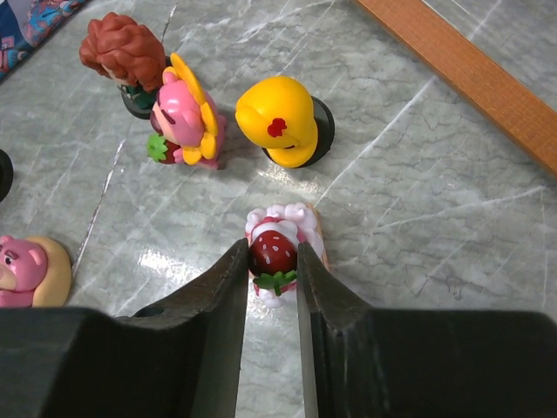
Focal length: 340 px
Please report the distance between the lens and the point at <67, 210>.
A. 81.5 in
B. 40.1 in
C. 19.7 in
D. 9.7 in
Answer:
D.
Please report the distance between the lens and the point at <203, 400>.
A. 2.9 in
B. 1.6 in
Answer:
A.
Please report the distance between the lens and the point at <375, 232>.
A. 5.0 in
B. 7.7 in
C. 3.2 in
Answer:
B.
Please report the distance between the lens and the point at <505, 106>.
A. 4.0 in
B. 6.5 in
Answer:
B.
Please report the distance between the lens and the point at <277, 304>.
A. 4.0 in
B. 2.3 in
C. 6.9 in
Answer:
C.
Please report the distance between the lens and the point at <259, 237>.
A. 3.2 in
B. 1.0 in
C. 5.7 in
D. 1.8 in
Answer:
C.
